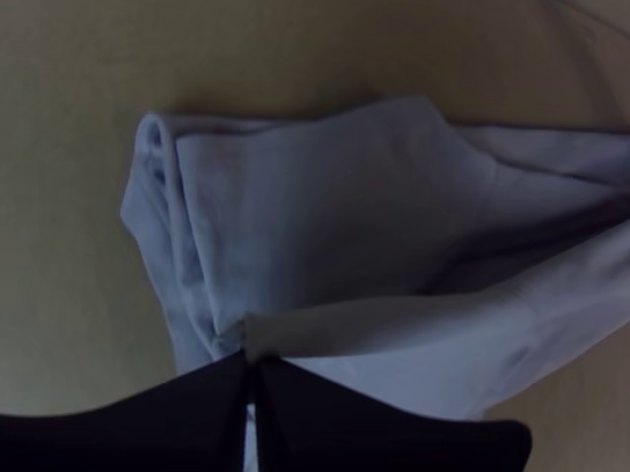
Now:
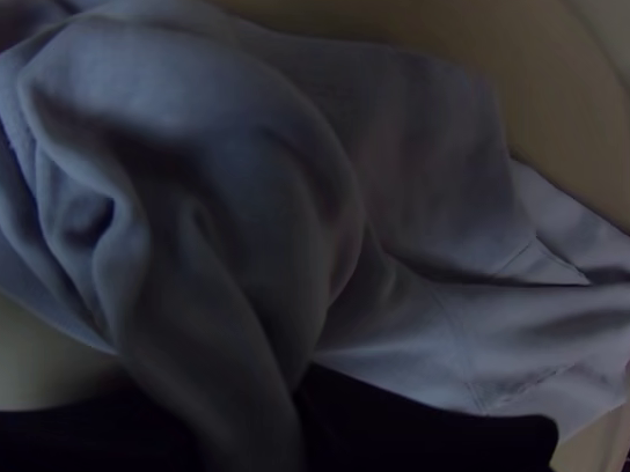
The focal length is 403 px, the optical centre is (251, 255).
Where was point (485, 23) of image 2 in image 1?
[311, 47]
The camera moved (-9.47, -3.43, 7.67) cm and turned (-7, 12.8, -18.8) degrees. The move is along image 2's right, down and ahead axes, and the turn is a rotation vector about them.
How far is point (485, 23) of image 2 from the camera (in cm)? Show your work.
Same point in image 1: (311, 47)
Lens distortion: too large to triangulate
Depth by eye ≈ 17.0 cm
